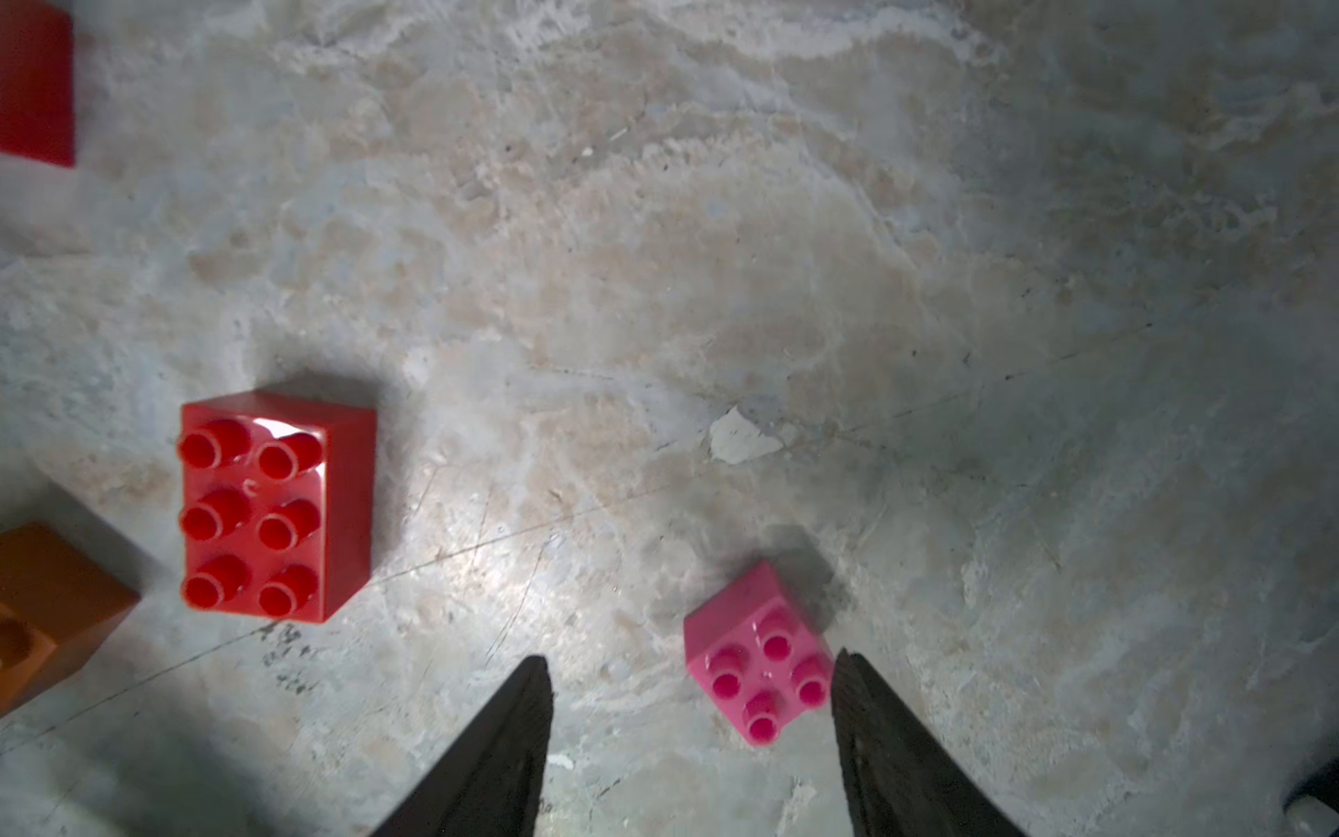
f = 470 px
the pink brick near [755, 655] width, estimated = 3 cm
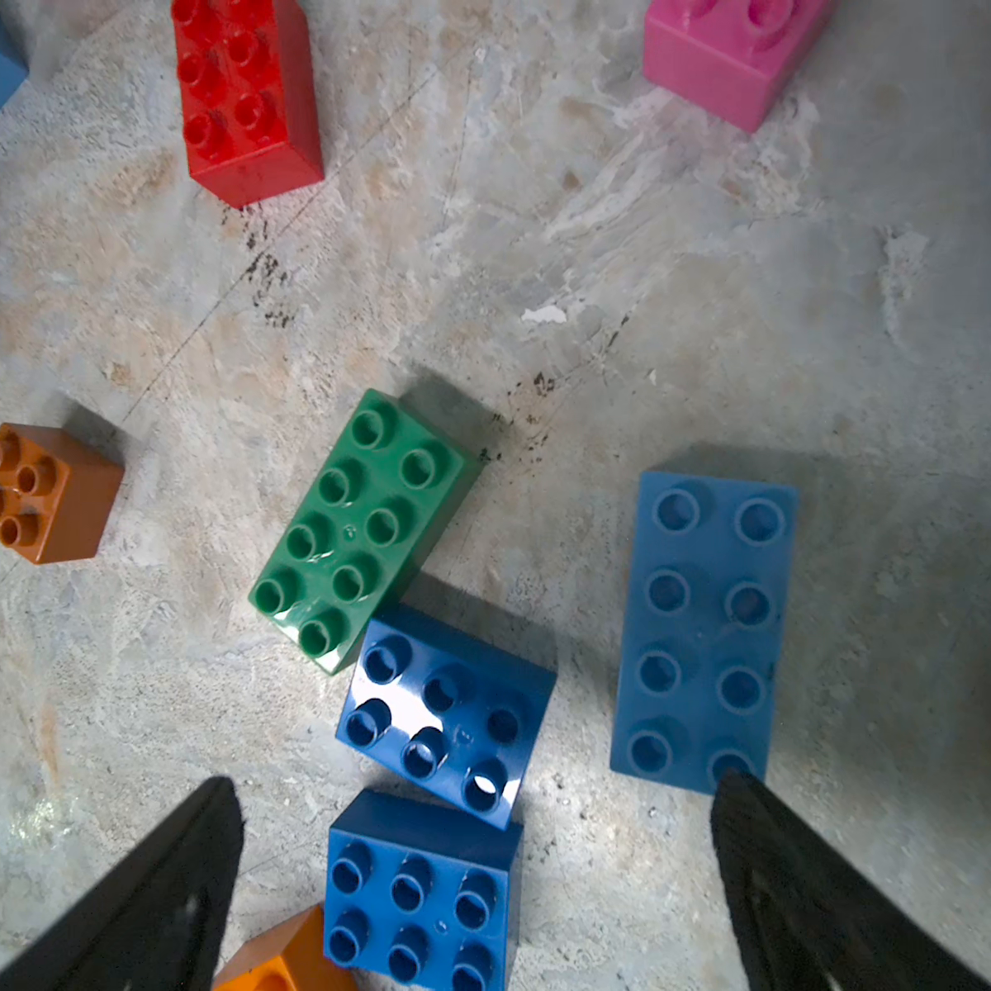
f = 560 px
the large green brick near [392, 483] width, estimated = 3 cm
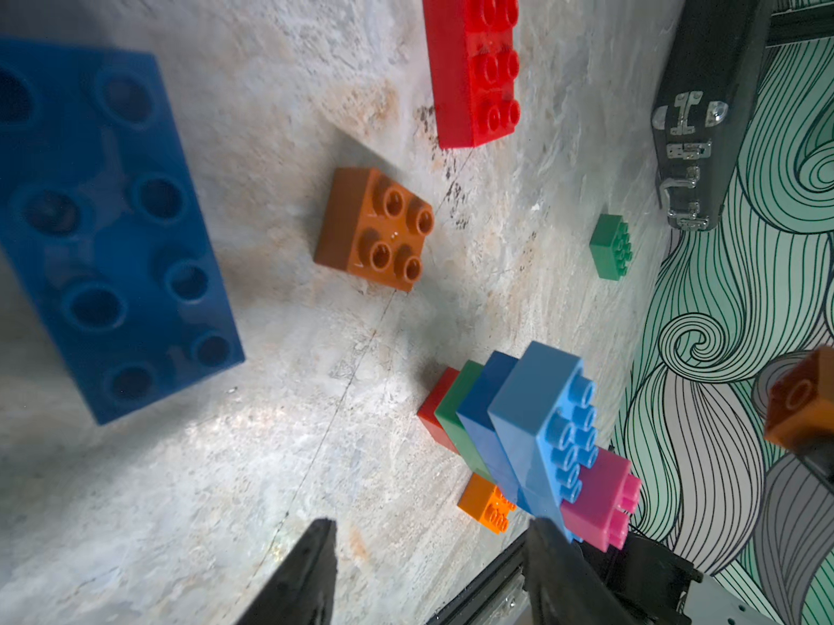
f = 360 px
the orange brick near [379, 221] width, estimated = 4 cm
